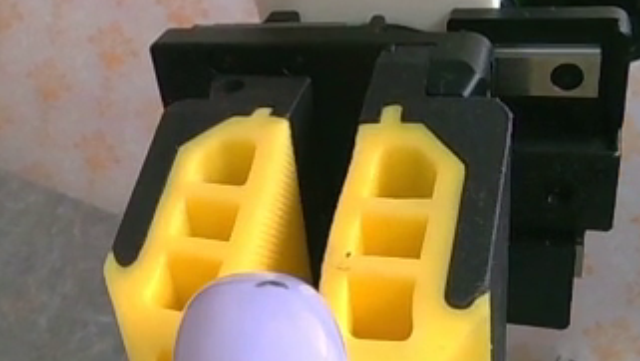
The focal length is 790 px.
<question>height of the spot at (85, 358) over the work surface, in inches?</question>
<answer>Around 0.0 inches.</answer>
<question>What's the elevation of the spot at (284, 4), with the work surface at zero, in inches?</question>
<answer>Around 14.2 inches.</answer>
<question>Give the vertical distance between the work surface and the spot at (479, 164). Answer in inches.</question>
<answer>Around 13.9 inches.</answer>
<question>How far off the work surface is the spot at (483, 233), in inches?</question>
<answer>Around 13.7 inches.</answer>
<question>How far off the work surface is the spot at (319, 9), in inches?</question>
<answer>Around 14.2 inches.</answer>
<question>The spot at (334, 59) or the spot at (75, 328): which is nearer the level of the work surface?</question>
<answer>The spot at (75, 328).</answer>
